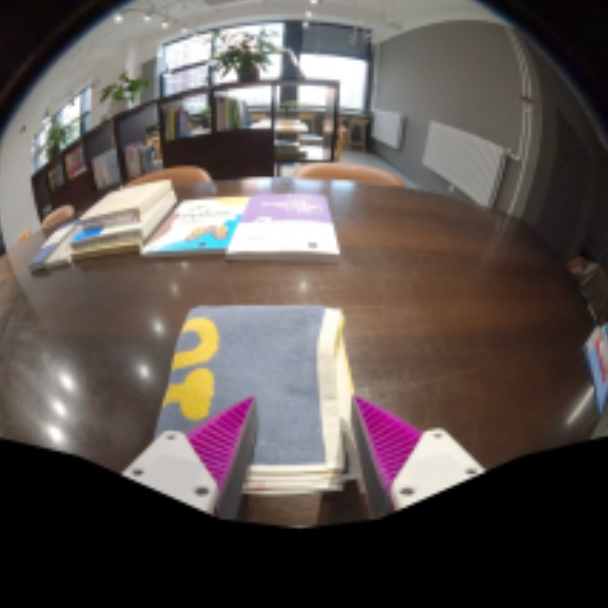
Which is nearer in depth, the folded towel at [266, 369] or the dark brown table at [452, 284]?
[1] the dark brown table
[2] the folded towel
[2]
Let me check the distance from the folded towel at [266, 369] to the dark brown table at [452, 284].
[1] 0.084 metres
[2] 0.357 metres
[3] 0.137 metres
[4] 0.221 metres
[2]
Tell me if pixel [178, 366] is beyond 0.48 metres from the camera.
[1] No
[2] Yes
[1]
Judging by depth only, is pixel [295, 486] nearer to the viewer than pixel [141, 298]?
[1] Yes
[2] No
[1]
